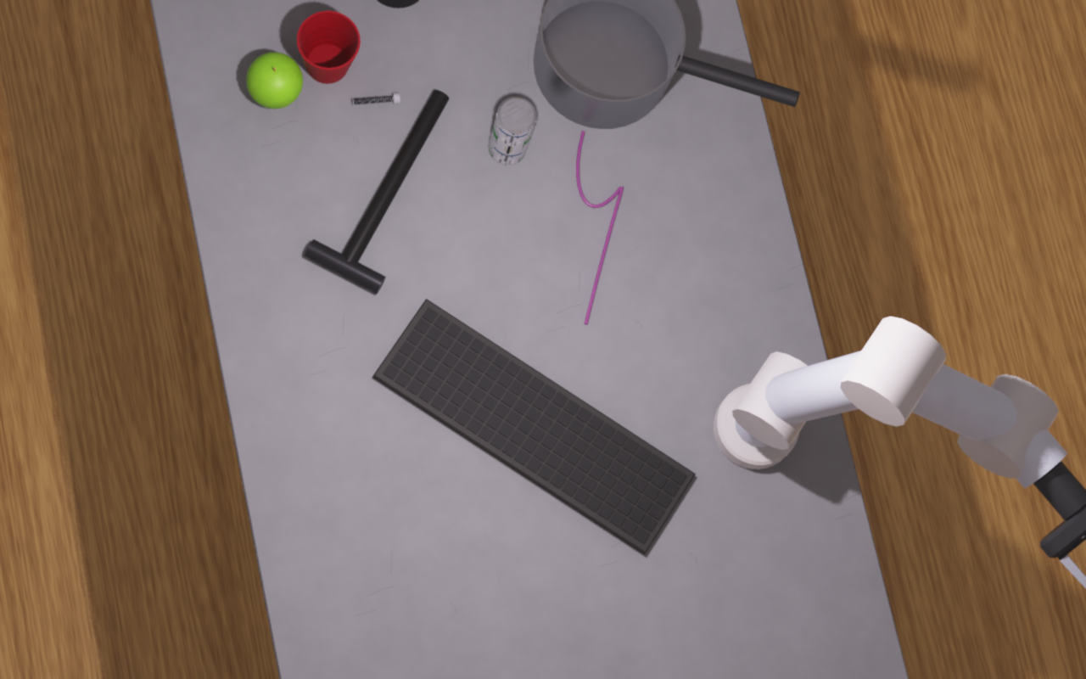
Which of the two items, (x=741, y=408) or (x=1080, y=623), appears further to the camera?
(x=1080, y=623)

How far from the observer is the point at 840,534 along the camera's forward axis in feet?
10.33

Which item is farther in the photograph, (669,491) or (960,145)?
(960,145)

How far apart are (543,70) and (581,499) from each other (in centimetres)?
59.2

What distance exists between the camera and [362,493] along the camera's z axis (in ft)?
10.13

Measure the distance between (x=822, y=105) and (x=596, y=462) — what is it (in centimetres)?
120.1

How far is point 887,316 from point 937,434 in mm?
220

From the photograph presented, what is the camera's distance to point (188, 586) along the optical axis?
3749mm

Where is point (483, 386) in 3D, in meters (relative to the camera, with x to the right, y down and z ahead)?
(-0.080, 0.063, 3.128)

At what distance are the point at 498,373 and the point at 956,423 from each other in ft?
2.21

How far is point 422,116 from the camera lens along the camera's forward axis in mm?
3210

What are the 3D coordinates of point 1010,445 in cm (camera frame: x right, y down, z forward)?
(55.8, 12.6, 278.0)

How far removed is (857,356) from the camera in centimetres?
273.3

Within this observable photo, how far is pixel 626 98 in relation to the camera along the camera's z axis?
327.1 centimetres

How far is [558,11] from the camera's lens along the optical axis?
3280 millimetres

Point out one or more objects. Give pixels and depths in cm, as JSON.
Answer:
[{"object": "keyboard", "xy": [534, 426], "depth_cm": 312.5}, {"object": "cup", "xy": [327, 45], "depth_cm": 324.1}]

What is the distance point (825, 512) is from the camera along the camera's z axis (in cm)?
315.4
